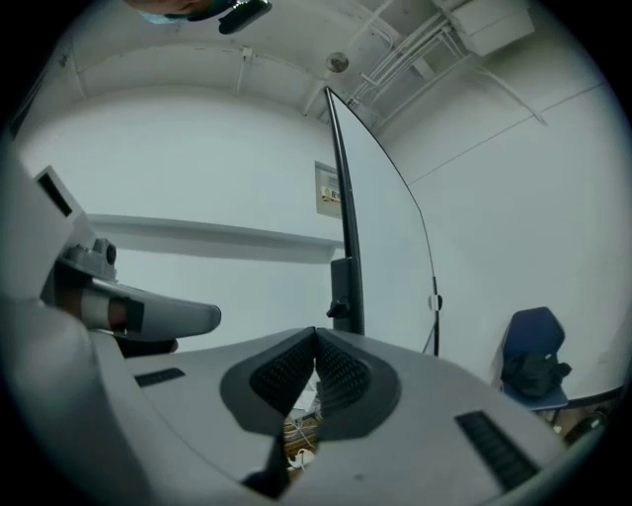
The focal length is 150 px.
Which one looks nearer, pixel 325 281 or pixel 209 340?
pixel 209 340

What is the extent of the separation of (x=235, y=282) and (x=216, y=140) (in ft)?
3.330

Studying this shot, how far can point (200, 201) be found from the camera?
698mm

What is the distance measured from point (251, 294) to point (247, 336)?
0.267 m

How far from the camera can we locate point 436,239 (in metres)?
1.133

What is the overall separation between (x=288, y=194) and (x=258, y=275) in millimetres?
600

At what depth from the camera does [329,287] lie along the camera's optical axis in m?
1.200

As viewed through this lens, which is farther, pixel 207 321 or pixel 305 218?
pixel 305 218

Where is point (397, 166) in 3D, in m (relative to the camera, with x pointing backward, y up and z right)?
(-1.503, 1.020, 0.954)

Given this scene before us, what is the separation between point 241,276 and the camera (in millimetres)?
876

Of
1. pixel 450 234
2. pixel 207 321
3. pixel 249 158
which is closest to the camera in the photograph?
pixel 207 321

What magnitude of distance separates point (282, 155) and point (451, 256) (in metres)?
1.635

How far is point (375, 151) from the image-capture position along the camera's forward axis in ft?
1.467

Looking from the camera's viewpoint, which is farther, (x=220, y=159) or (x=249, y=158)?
(x=249, y=158)

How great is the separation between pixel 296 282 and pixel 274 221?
1.495ft

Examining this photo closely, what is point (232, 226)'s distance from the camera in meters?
0.781

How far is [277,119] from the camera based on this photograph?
45.41 inches

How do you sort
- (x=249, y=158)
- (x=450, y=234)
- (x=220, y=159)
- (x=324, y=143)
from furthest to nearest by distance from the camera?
(x=324, y=143)
(x=450, y=234)
(x=249, y=158)
(x=220, y=159)

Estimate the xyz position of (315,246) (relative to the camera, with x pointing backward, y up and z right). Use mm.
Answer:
(-1221, 47, -14)

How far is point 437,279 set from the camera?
1090 millimetres

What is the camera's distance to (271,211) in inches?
35.93

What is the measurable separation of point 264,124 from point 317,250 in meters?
1.247

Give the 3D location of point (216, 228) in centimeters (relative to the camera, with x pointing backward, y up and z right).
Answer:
(-78.5, 14.0, -59.8)
